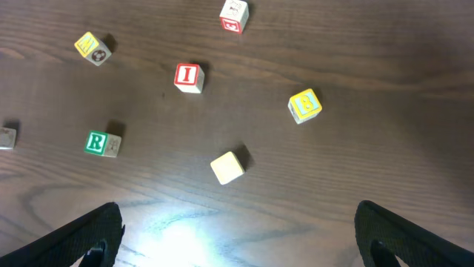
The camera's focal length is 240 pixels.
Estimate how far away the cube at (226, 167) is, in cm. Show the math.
True size: about 3.2 cm
Opposite edges: (215, 174), (238, 161)
Size in pixels = sqrt((238 - 215)^2 + (174 - 161)^2) = 26 px
Distance from the camera = focal length * true size / size in pixels = 240 * 3.2 / 26 = 29.5 cm
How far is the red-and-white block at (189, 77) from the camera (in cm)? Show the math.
True size: about 3.7 cm
Opposite edges: (187, 92), (192, 64)
Size in pixels = sqrt((192 - 187)^2 + (92 - 64)^2) = 28 px
Distance from the camera = focal length * true size / size in pixels = 240 * 3.7 / 28 = 31.7 cm
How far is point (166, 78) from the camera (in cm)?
35.1
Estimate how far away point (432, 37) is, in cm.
30.9
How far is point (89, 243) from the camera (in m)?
0.078
